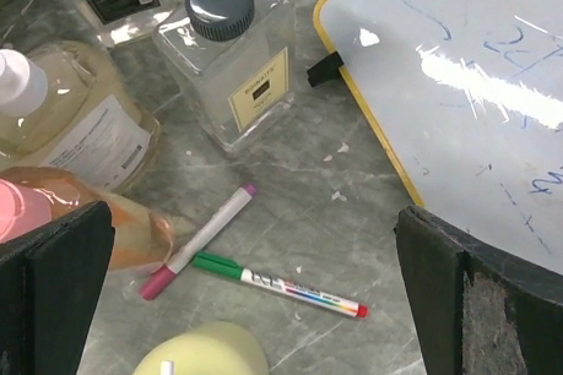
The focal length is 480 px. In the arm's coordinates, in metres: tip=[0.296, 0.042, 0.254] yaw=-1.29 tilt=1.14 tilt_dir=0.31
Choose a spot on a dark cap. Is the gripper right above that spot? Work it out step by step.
Dark cap: pixel (220, 3)
Spot straight below the gripper: (282, 253)
Error right in the image ≈ -0.028 m
Error up in the image ≈ 0.115 m
Image right, in the arm's axes = (cos(yaw), sin(yaw)) = (cos(-1.29), sin(-1.29)) = (0.277, -0.961)
Image up, in the arm's axes = (-sin(yaw), cos(yaw)) = (0.961, 0.277)
Move = error right × image right + error up × image up = -0.028 × (0.277, -0.961) + 0.115 × (0.961, 0.277) = (0.103, 0.059) m
Target = tip + move = (0.296, 0.042) + (0.103, 0.059) = (0.399, 0.101) m
Length of the move = √(0.103² + 0.059²) = 0.119 m
Lined up (within 0.02 m)? 0.119 ≥ 0.02, so no
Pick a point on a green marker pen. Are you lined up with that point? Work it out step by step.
Green marker pen: pixel (282, 288)
Spot straight below the gripper: (282, 253)
Error right in the image ≈ 0.000 m
Error up in the image ≈ -0.027 m
Image right, in the arm's axes = (cos(yaw), sin(yaw)) = (cos(-1.29), sin(-1.29)) = (0.277, -0.961)
Image up, in the arm's axes = (-sin(yaw), cos(yaw)) = (0.961, 0.277)
Move = error right × image right + error up × image up = 0.000 × (0.277, -0.961) + (-0.027) × (0.961, 0.277) = (-0.026, -0.007) m
Target = tip + move = (0.296, 0.042) + (-0.026, -0.007) = (0.270, 0.035) m
Length of the move = √((-0.026)² + (-0.007)²) = 0.027 m
Lined up (within 0.02 m)? 0.027 ≥ 0.02, so no
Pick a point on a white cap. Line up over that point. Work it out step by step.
White cap: pixel (9, 82)
Spot straight below the gripper: (282, 253)
Error right in the image ≈ -0.129 m
Error up in the image ≈ 0.071 m
Image right, in the arm's axes = (cos(yaw), sin(yaw)) = (cos(-1.29), sin(-1.29)) = (0.277, -0.961)
Image up, in the arm's axes = (-sin(yaw), cos(yaw)) = (0.961, 0.277)
Move = error right × image right + error up × image up = -0.129 × (0.277, -0.961) + 0.071 × (0.961, 0.277) = (0.032, 0.144) m
Target = tip + move = (0.296, 0.042) + (0.032, 0.144) = (0.328, 0.186) m
Length of the move = √(0.032² + 0.144²) = 0.148 m
Lined up already (within 0.02 m)? 0.148 ≥ 0.02, so no
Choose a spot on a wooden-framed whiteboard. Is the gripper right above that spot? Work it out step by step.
Wooden-framed whiteboard: pixel (509, 48)
Spot straight below the gripper: (282, 253)
Error right in the image ≈ 0.159 m
Error up in the image ≈ 0.135 m
Image right, in the arm's axes = (cos(yaw), sin(yaw)) = (cos(-1.29), sin(-1.29)) = (0.277, -0.961)
Image up, in the arm's axes = (-sin(yaw), cos(yaw)) = (0.961, 0.277)
Move = error right × image right + error up × image up = 0.159 × (0.277, -0.961) + 0.135 × (0.961, 0.277) = (0.174, -0.115) m
Target = tip + move = (0.296, 0.042) + (0.174, -0.115) = (0.470, -0.073) m
Length of the move = √(0.174² + (-0.115)²) = 0.209 m
Lined up (within 0.02 m)? 0.209 ≥ 0.02, so no
